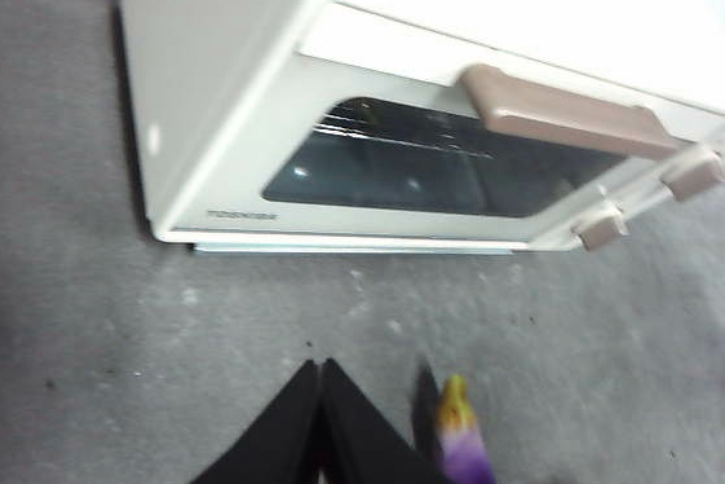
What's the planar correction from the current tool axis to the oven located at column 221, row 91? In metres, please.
left: 0.041, then up: 0.042

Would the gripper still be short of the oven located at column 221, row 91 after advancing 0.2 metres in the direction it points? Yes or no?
no

